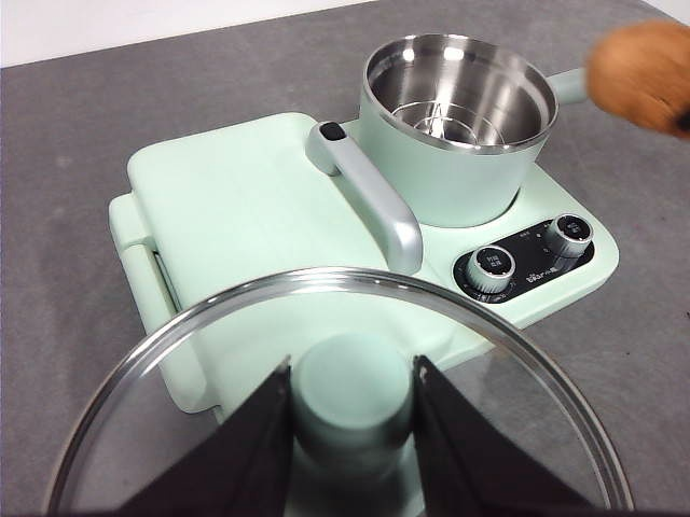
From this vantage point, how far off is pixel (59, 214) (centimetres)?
About 46 centimetres.
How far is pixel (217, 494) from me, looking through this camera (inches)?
Looks like 3 inches.
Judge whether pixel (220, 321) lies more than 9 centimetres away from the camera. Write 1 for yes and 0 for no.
1
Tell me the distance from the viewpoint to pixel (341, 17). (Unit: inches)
29 inches or so.
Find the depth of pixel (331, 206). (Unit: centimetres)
37 centimetres, roughly.
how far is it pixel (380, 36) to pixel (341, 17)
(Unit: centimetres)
Best guess: 7 centimetres.
